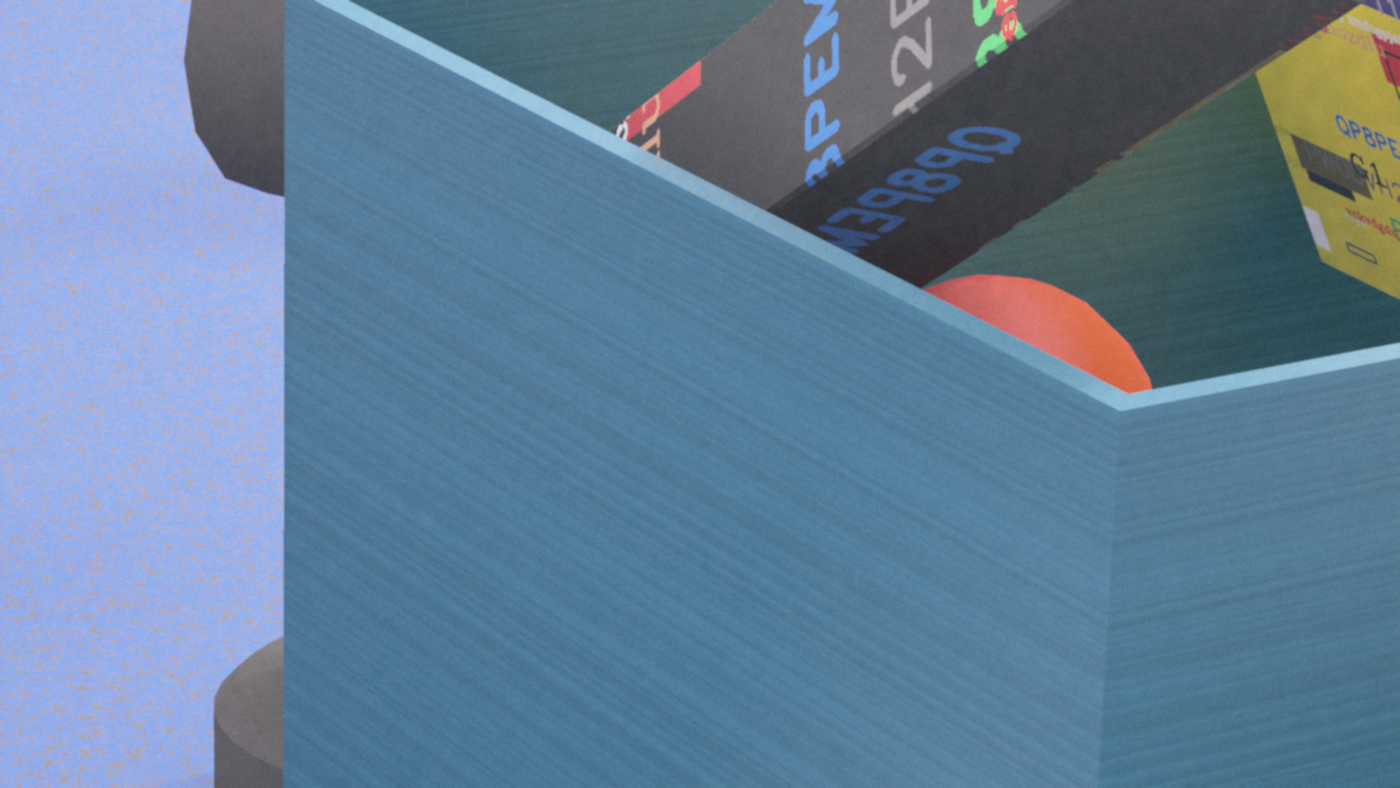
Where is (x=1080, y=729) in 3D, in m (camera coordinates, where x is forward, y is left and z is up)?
(0.770, -0.056, -0.050)

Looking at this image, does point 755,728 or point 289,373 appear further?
point 289,373

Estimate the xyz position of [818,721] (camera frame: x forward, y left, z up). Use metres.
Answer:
(0.834, -0.019, -0.052)

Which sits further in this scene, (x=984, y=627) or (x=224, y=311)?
(x=224, y=311)

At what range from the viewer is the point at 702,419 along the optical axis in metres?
0.851

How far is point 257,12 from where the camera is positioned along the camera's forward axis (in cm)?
105.5

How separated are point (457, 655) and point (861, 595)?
14.0cm

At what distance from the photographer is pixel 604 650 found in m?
0.891

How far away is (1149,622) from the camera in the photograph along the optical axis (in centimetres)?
76.4

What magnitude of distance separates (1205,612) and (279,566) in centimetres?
54.2

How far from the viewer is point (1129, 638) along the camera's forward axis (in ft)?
2.504

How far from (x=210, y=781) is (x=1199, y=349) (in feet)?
0.796

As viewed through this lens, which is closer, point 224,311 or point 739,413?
point 739,413

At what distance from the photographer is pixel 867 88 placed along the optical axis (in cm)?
86.6

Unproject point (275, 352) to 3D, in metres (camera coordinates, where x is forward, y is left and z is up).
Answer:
(1.433, 0.117, 0.011)

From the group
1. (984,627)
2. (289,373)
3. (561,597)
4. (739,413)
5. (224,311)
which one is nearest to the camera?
(984,627)

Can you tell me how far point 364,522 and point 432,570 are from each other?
0.085 feet

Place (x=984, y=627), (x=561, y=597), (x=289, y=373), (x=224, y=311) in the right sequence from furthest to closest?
(x=224, y=311), (x=289, y=373), (x=561, y=597), (x=984, y=627)

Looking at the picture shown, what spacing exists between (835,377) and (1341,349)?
322mm

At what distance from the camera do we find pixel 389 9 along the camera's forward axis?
963mm

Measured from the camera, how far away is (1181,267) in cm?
108.4

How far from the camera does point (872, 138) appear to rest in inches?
33.97

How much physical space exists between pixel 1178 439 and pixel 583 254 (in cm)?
15.2
